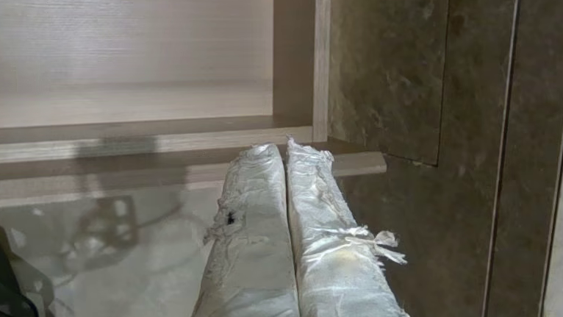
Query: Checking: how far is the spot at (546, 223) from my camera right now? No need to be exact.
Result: 0.42 m
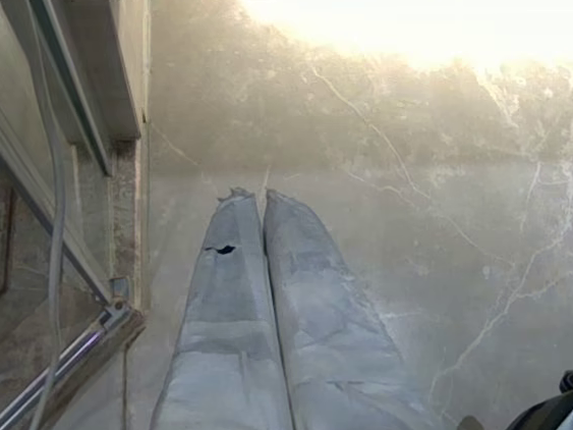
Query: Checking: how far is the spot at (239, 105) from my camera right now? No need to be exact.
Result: 0.75 m
